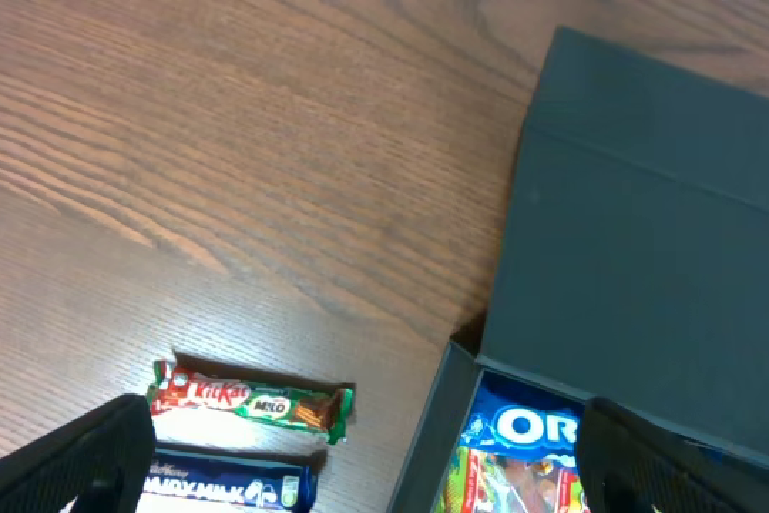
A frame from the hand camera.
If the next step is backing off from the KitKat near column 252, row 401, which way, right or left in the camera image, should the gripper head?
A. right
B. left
A.
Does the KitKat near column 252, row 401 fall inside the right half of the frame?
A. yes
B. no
B.
